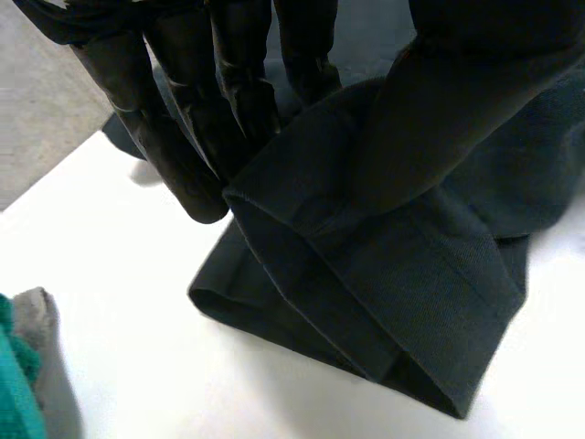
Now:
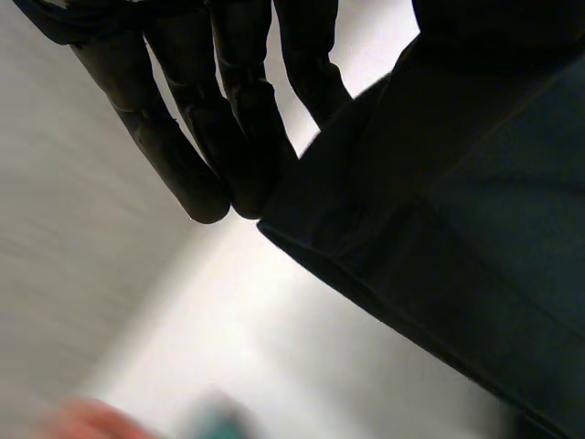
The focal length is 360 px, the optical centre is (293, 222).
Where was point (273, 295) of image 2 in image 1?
[112, 190]
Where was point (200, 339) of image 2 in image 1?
[25, 229]
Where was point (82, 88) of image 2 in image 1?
out of view
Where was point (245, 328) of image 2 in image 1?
[73, 219]
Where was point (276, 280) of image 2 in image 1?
[120, 175]
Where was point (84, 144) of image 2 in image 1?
out of view
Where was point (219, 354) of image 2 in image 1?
[38, 243]
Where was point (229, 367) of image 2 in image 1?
[43, 254]
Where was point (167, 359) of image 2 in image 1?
out of view
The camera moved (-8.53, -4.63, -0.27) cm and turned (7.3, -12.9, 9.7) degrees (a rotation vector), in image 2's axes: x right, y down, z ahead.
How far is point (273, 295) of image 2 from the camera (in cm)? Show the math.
In image 1: (112, 190)
Lens distortion: small
With the camera's turn undone = (112, 190) rotated by (-7.3, 12.9, -9.7) degrees = (205, 259)
Shift in x = 205 − 273 = -68 px
Pixels from centre = 205 − 293 = -88 px
Depth = (focal length × move right − pixels from centre × move ahead) / shift = (360 × (-8.53) − (-88) × (-0.27)) / (-68) = (-3070.8 − 23.76) / (-68) = -3094.56 / (-68) = 45.5 cm
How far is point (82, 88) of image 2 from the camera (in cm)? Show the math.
In image 1: out of view, so can't triangulate
Depth ≈ 50.9 cm
